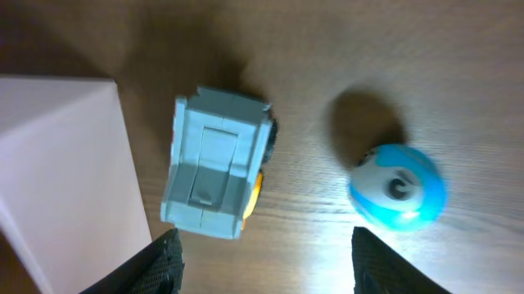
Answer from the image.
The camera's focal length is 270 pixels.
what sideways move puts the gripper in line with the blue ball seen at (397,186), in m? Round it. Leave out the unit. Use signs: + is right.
0.08

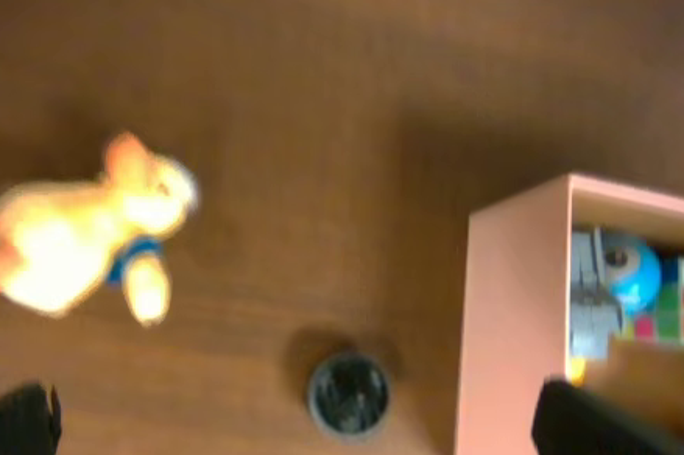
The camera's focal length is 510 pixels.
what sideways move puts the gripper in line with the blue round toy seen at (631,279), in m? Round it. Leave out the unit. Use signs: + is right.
0.22

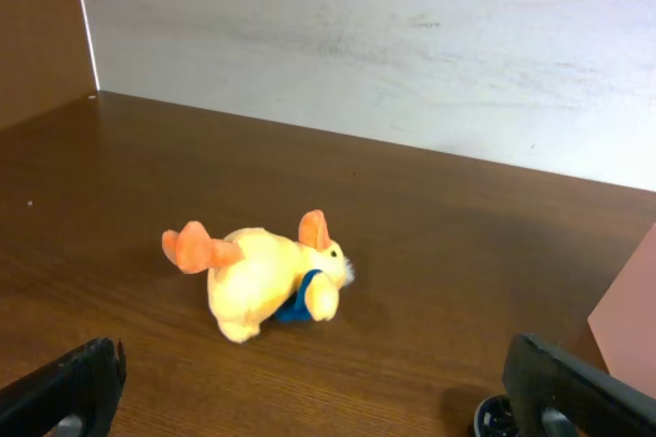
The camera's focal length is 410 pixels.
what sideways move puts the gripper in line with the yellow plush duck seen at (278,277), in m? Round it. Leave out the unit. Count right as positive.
-0.03

